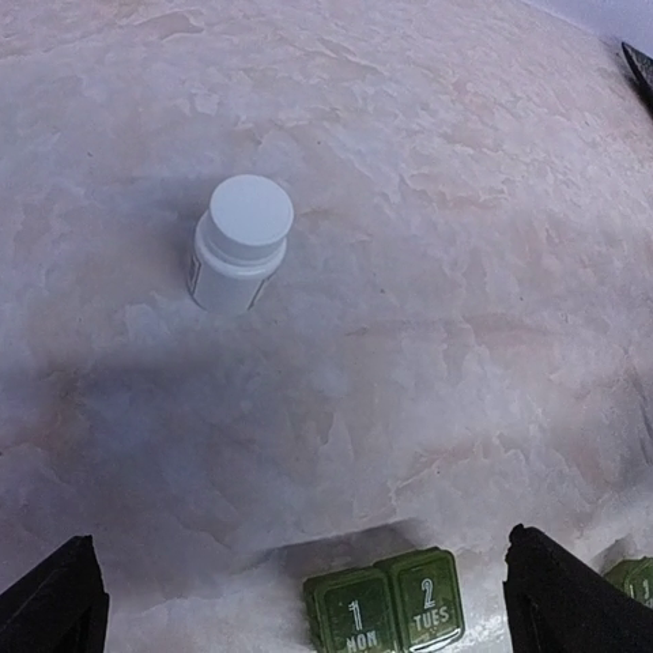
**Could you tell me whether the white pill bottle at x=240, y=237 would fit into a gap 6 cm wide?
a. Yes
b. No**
a. Yes

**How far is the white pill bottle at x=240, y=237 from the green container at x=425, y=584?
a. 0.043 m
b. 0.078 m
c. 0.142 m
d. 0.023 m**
c. 0.142 m

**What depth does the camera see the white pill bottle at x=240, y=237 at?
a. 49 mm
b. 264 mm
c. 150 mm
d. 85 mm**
c. 150 mm

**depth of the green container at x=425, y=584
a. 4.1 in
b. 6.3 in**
b. 6.3 in

